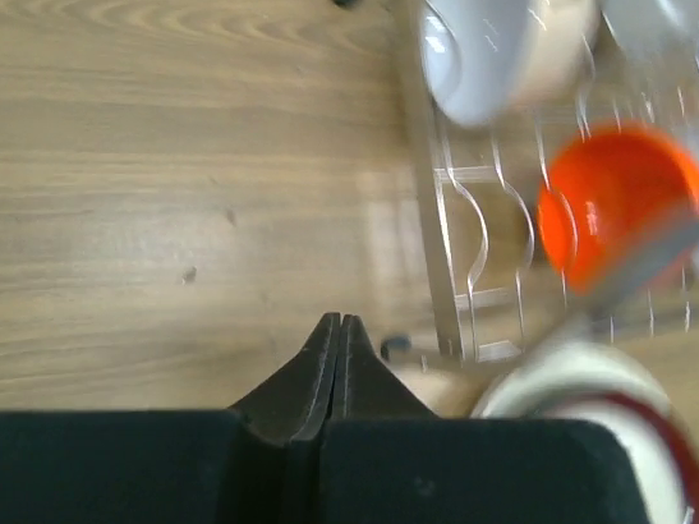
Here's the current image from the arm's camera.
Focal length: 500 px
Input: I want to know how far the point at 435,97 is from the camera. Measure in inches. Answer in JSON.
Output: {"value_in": 13.2}
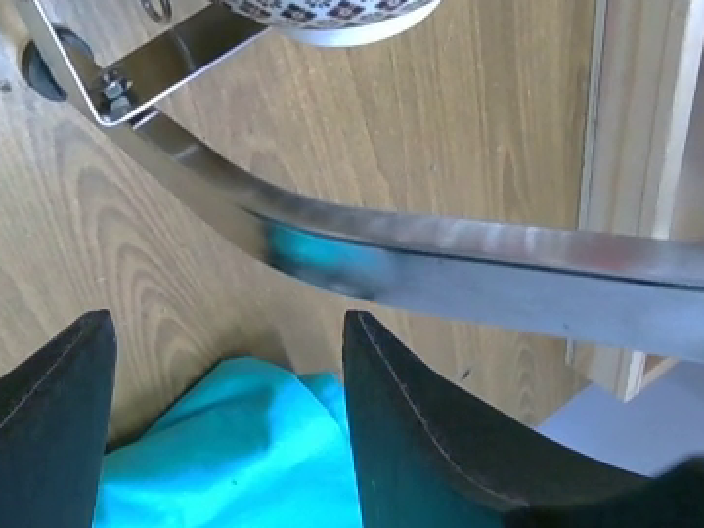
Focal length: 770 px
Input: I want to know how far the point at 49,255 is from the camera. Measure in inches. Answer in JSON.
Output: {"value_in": 11.2}
